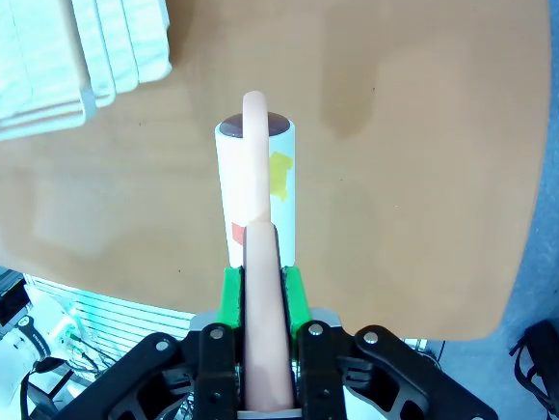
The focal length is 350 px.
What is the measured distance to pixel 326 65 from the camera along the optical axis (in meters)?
0.33

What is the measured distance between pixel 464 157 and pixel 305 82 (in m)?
0.18

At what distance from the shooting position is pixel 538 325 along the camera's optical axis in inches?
49.65

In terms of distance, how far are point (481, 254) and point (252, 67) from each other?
0.34 metres

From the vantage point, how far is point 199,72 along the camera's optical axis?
365 millimetres

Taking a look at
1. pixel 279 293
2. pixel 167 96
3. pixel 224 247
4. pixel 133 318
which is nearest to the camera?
pixel 279 293

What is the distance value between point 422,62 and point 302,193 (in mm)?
194

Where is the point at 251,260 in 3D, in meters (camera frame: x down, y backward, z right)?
(0.021, -0.148, -0.012)

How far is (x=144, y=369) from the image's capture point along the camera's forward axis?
0.301ft

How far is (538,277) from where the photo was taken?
3.883ft

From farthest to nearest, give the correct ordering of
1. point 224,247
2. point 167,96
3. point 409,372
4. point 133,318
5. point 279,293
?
point 133,318, point 224,247, point 167,96, point 279,293, point 409,372

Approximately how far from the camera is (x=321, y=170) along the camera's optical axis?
1.236ft

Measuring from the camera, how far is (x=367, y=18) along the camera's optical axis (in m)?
0.30

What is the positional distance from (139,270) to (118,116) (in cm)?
24.7

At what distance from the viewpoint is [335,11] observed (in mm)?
301

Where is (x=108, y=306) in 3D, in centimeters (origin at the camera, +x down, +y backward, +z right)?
(23.0, -74.2, -40.7)

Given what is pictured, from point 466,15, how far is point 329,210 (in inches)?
10.24

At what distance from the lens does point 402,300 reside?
419mm

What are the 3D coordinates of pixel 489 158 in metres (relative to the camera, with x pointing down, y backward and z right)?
(-0.053, -0.319, 0.221)

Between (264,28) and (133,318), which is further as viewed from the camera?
(133,318)

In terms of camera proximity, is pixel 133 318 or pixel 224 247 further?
pixel 133 318

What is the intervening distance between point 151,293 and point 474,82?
53.9 cm

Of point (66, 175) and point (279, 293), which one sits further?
point (66, 175)
